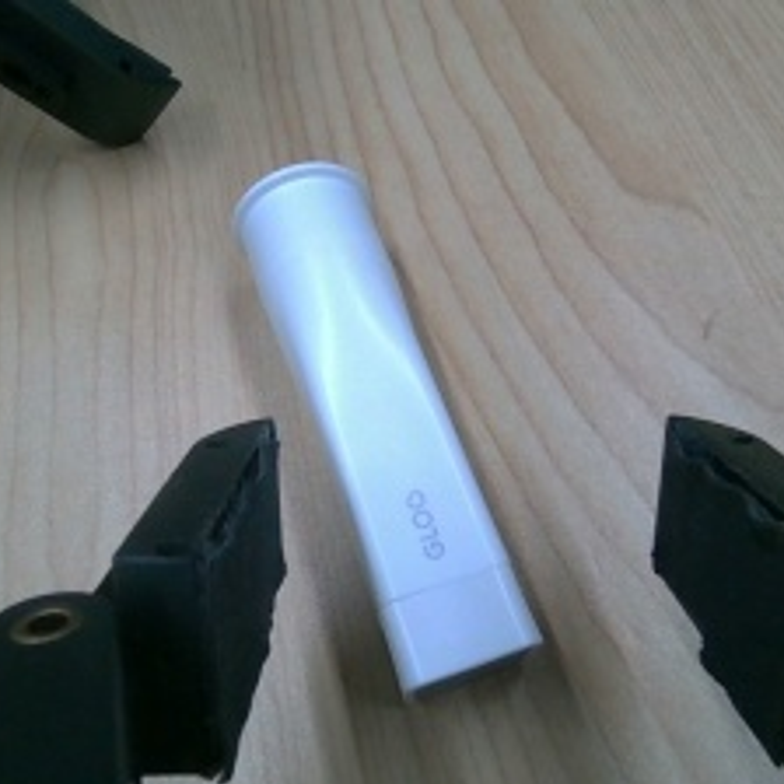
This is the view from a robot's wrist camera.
Can I get the width of the white plastic tube? I need it in millimeters. Use a full sentence.
Answer: To grasp the white plastic tube, the gripper must open about 18 mm.
